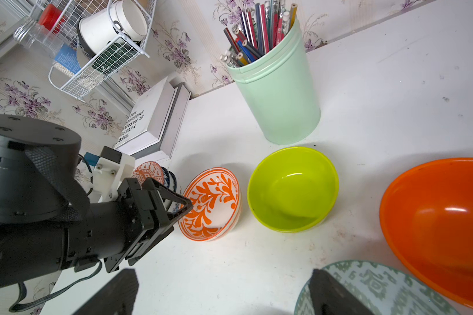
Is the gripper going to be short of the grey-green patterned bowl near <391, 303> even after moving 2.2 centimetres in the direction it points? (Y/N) Y.
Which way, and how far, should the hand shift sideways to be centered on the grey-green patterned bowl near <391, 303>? 151 millimetres right.
